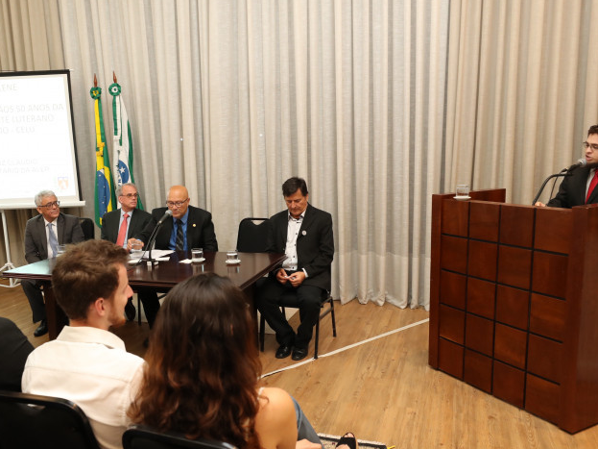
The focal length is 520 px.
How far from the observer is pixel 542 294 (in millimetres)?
2651

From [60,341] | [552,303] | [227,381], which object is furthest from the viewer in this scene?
[552,303]

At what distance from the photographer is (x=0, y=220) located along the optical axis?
5.74m

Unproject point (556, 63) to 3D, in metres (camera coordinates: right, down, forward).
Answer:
(1.96, -1.22, 4.21)

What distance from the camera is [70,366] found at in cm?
131

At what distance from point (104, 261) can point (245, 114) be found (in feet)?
11.8

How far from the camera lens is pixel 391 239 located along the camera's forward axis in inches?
190

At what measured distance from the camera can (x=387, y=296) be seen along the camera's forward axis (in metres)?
4.88

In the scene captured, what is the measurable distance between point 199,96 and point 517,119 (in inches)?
113

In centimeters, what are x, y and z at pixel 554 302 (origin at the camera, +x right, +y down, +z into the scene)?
(122, 38, 260)

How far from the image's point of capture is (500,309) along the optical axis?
287 centimetres

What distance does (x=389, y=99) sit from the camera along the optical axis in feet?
15.3

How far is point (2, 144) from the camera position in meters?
5.15

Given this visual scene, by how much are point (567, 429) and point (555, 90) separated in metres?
2.67

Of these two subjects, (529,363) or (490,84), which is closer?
(529,363)

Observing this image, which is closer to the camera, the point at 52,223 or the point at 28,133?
the point at 52,223

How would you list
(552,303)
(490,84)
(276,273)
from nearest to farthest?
(552,303)
(276,273)
(490,84)

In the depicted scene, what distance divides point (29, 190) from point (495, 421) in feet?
15.7

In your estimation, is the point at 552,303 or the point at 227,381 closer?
the point at 227,381

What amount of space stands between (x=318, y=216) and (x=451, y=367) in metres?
1.37

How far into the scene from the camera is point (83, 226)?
14.2 feet

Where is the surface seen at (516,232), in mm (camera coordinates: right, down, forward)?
(1099, 42, 2742)

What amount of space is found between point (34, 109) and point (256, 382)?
4.94 metres
